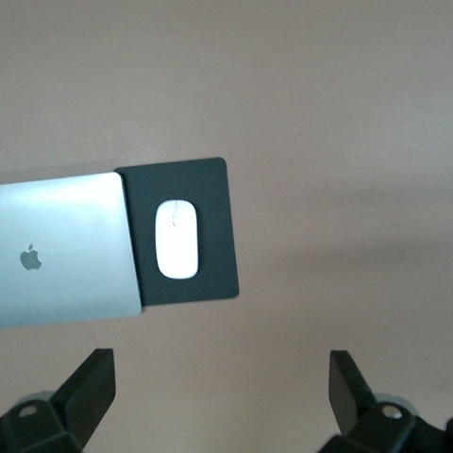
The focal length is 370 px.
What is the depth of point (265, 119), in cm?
50.7
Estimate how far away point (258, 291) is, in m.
0.545
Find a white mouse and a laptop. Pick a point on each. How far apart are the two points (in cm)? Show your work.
White mouse: at (176, 214), depth: about 51.3 cm
Laptop: at (37, 252), depth: about 52.3 cm
Gap in the image plane: about 21.0 cm
Depth gap = 52.3 - 51.3 = 1.0 cm
Distance = sqrt(gap in the image plane^2 + depth gap^2) = sqrt(21.0^2 + 1.0^2) = 21.0 cm
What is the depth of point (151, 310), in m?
0.550
